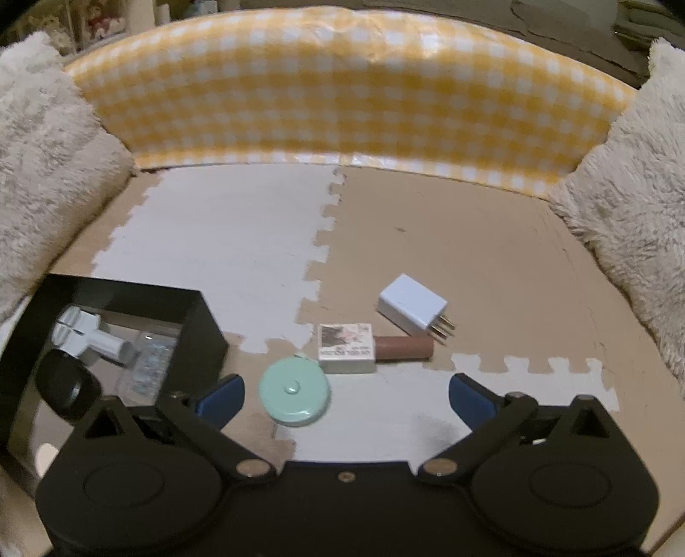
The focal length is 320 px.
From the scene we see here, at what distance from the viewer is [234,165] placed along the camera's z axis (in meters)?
0.429

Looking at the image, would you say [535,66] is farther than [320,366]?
Yes

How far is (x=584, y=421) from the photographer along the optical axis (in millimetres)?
70

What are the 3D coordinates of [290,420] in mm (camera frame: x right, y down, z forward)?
(-39, 81, 196)

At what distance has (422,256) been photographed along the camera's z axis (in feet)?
1.019

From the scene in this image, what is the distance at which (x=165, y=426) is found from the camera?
0.244 ft

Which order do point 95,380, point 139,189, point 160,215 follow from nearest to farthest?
point 95,380 → point 160,215 → point 139,189

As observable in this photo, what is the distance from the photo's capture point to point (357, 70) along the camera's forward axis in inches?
11.56

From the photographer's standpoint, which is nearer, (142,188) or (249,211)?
(249,211)

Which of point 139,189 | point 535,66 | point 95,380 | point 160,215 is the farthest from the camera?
point 139,189

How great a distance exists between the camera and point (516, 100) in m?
0.293

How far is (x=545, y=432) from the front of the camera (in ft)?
0.243

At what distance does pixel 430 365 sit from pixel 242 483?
0.667 feet

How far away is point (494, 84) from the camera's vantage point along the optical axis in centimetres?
28.2

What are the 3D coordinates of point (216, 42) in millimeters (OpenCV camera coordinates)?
(-160, -305, 265)

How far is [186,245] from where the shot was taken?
0.317 meters

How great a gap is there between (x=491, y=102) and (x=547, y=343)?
283mm

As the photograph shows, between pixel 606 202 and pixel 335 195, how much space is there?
346 millimetres

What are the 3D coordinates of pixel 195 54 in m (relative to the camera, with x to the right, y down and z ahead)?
(-0.191, -0.301, 0.274)

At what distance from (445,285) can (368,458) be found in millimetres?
170

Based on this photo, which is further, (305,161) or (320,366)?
(305,161)

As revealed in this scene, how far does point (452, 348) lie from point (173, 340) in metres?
0.227

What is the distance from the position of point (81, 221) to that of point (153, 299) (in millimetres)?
296
